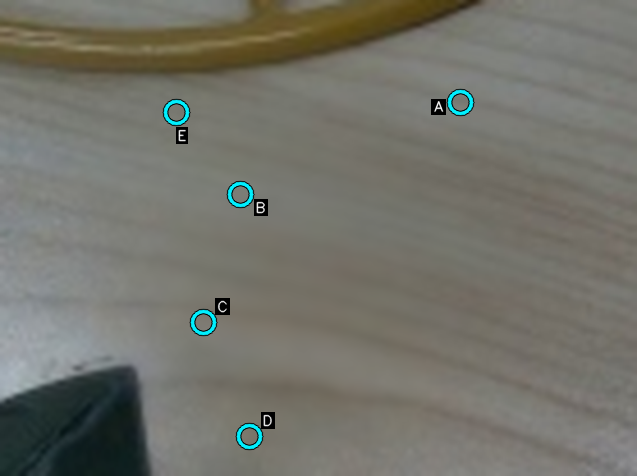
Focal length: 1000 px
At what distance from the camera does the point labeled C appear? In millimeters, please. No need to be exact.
113 millimeters
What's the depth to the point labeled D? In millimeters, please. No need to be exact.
105 millimeters
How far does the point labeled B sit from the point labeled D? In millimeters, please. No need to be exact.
31 millimeters
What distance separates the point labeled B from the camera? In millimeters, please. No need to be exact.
122 millimeters
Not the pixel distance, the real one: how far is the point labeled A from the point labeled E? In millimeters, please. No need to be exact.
35 millimeters
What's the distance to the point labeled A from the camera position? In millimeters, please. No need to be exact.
123 millimeters
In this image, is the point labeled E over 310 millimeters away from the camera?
no
